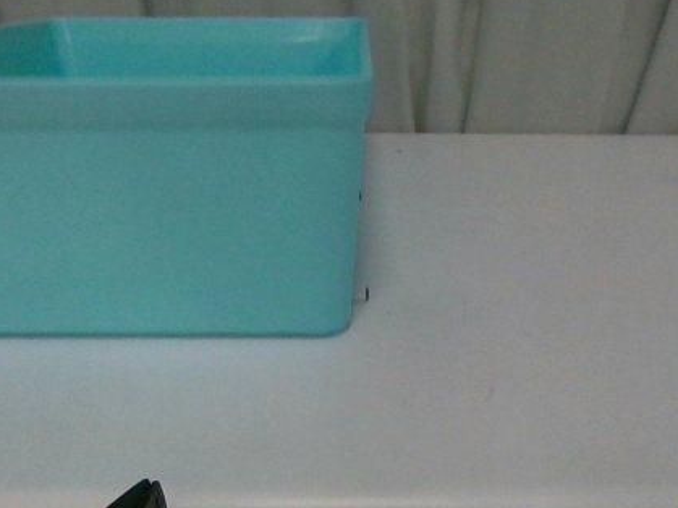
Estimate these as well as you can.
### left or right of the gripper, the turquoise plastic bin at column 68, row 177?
left

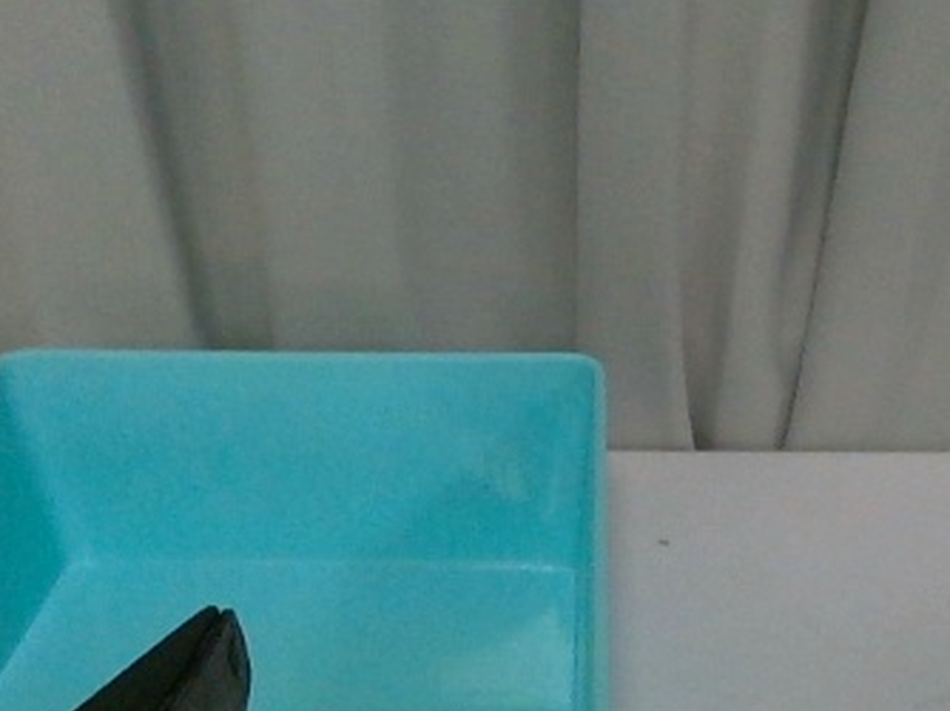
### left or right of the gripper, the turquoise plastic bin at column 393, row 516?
left

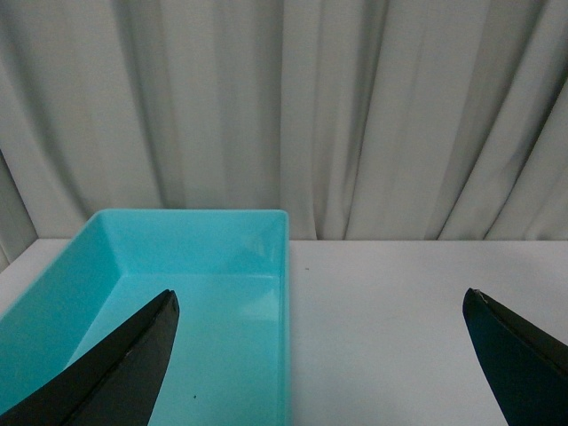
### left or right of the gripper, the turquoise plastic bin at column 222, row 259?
left

